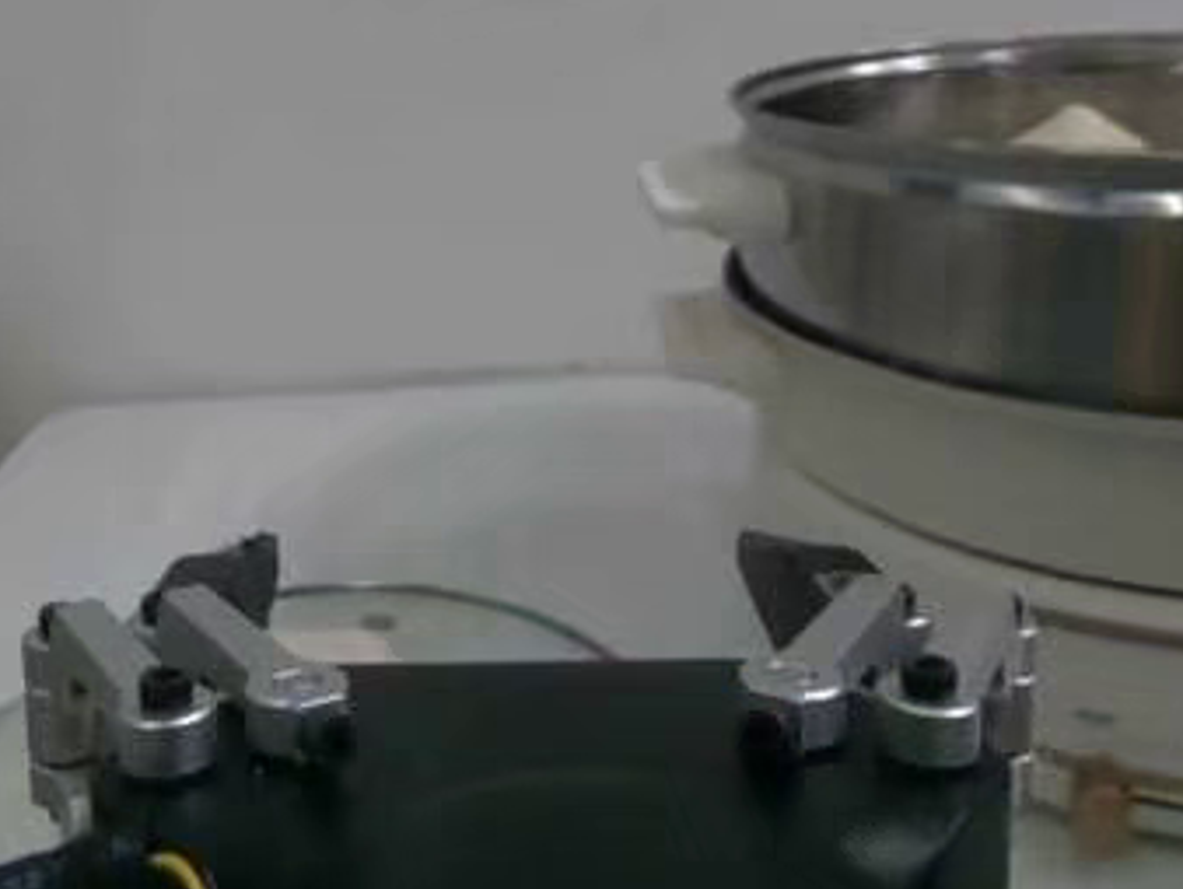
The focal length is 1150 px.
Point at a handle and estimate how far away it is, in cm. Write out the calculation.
Location: (708, 194)
Edge pixels: (648, 202), (784, 189)
Size in pixels = √((784 - 648)² + (202 - 189)²) = 137 px
Physical size ≈ 4.6 cm
Depth = focal length × physical size / size in pixels = 1150 × 4.6 / 137 = 38.6 cm
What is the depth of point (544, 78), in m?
0.718
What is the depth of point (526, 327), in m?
0.764
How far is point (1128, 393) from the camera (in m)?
0.310
